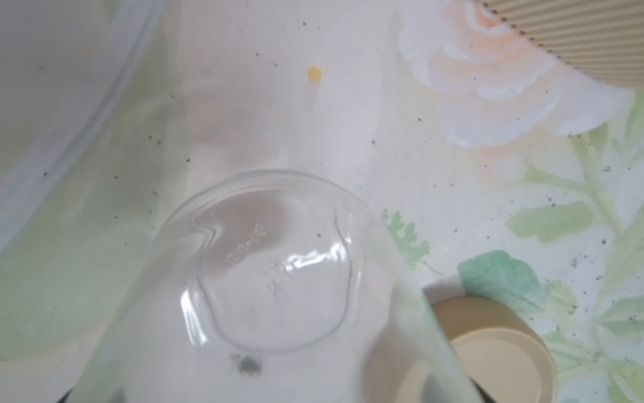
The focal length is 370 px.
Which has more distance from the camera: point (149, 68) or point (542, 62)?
I think point (542, 62).
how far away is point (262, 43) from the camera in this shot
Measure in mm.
About 148 millimeters.
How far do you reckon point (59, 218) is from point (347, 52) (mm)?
140 millimeters
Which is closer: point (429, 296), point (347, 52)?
Point (347, 52), it seems.
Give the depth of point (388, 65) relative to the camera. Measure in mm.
That's 162 millimeters.
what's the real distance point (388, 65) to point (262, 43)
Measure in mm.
Somewhere around 54 millimeters.
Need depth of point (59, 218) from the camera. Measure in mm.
Close to 148 millimeters.
